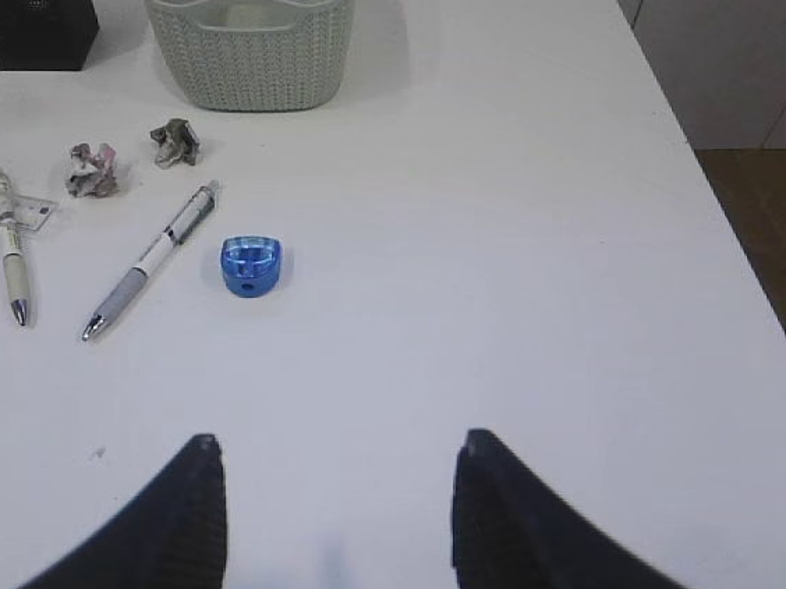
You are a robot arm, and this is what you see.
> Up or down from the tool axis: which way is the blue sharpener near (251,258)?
Down
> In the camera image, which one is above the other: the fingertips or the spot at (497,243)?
The spot at (497,243)
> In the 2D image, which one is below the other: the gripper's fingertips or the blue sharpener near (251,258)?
The gripper's fingertips
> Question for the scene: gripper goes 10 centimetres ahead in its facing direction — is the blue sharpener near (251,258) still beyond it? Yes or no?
Yes
